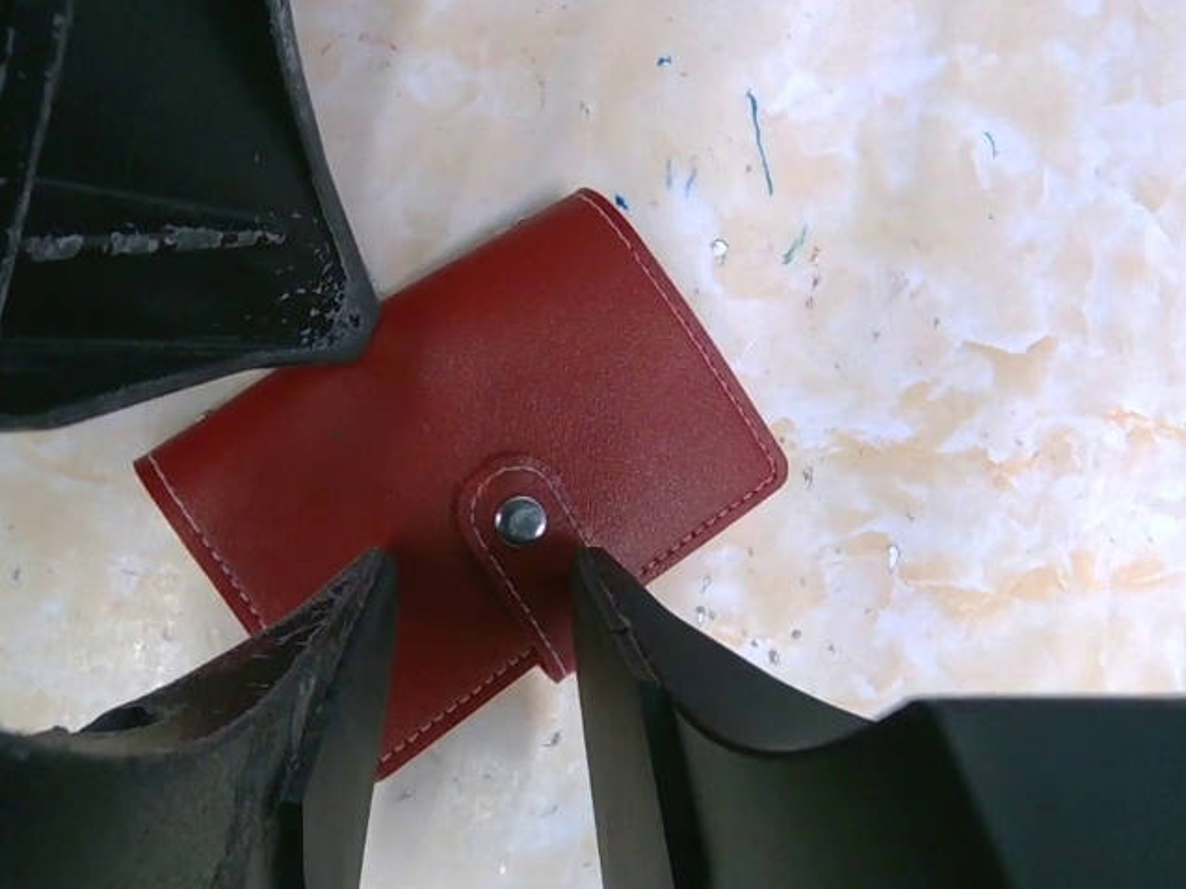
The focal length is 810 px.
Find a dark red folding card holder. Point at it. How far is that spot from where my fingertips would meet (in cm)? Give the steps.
Where the fingertips would meet: pixel (484, 559), depth ≈ 14.9 cm
Dark red folding card holder: pixel (541, 385), depth ≈ 15.8 cm
Forward = object depth - fingertip depth = 15.8 - 14.9 = 0.9 cm
Right of the fingertips ≈ 1.1 cm
Down from the fingertips ≈ -3.3 cm
Straight-line distance = √(forward² + right² + down²) = √(0.9² + 1.1² + (-3.3)²) = 3.6 cm
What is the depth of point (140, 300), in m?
0.11
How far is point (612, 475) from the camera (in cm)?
15.8
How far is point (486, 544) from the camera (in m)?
0.15
